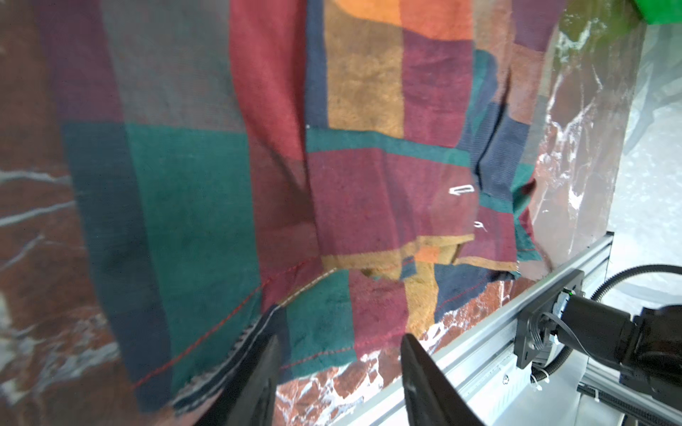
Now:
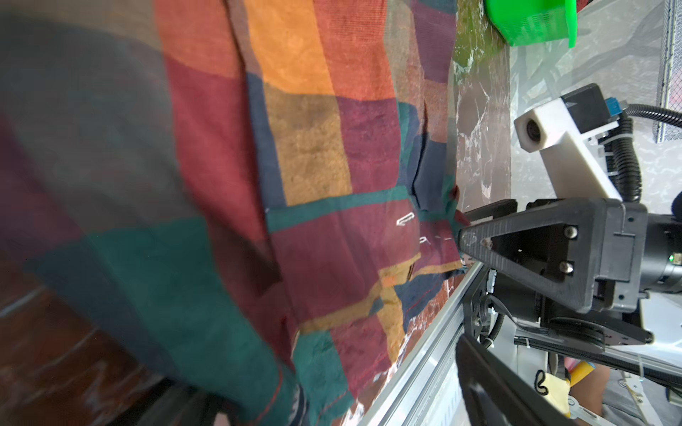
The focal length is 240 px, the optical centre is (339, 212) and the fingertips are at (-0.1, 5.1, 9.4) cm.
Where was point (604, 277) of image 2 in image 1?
out of view
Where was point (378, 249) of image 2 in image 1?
[422, 213]
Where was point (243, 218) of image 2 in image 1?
[283, 132]
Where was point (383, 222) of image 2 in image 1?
[434, 185]
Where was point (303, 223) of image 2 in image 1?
[342, 150]
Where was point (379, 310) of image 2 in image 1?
[409, 281]
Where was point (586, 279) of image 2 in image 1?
out of view
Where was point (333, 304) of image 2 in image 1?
[361, 245]
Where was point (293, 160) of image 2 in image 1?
[342, 83]
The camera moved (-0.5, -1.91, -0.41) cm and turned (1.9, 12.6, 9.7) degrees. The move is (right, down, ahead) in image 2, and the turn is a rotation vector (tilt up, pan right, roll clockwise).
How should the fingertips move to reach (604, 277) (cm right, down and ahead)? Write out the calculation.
Match in image 1: out of view, so can't triangulate
Depth by eye ≈ 15.1 cm
Right of the camera ≈ 16.7 cm
Down from the camera ≈ 3.9 cm
Offset = (right, down, depth) − fingertips = (16.7, 3.9, 15.1) − (-0.1, 5.1, 9.4) = (16.8, -1.2, 5.7) cm
Is that point where the fingertips would close? no
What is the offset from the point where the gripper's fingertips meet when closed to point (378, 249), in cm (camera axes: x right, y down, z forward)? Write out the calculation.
Match in image 1: (422, 213)
Lens distortion: small
Corrected for the turn = (422, 213) rotated by (-1.9, -12.6, -9.7) degrees = (366, 212)
Shift in y = 212 − 249 = -37 px
Pixels from centre = 212 − 212 = 0 px
Depth = (focal length × move down − pixels from centre × move ahead) ÷ shift = (240 × (-1.91) − 0 × (-0.41)) ÷ (-37) = (-458.4 − 0) ÷ (-37) = -458.4 ÷ (-37) = 12.4 cm
Right of the camera = (x − centre x) × depth ÷ focal length = (378 − 339) × 12.4 ÷ 240 = 2.0 cm
Down from the camera = (y − centre y) × depth ÷ focal length = (249 − 212) × 12.4 ÷ 240 = 1.9 cm
Offset = (right, down, depth) − fingertips = (2.0, 1.9, 12.4) − (-0.1, 5.1, 9.4) = (2.1, -3.2, 3.0) cm
Is that point where the fingertips would close? no
